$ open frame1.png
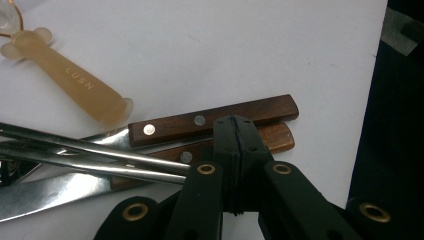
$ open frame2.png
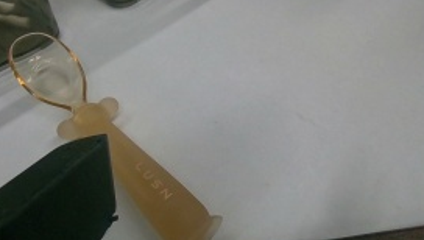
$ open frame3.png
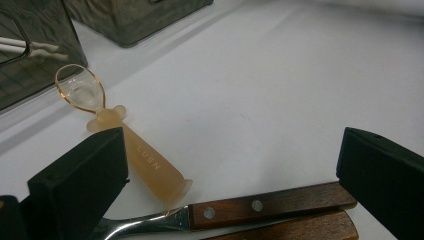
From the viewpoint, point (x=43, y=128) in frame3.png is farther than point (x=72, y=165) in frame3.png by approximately 3.5 in.
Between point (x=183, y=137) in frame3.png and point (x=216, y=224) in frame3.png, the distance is 2.5 in.
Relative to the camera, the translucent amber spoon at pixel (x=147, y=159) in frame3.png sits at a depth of 4.8 in.
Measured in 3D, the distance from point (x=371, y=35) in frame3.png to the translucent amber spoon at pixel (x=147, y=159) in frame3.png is 12.4 in.
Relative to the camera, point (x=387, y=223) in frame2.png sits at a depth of 5.2 in.
